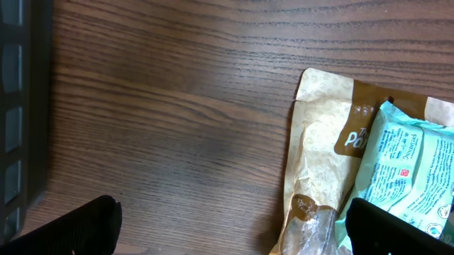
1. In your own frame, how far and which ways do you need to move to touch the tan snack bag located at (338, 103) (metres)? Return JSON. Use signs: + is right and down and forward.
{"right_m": 0.091, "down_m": -0.008, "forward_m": 0.107}
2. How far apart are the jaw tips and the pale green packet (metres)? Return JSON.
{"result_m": 0.158}
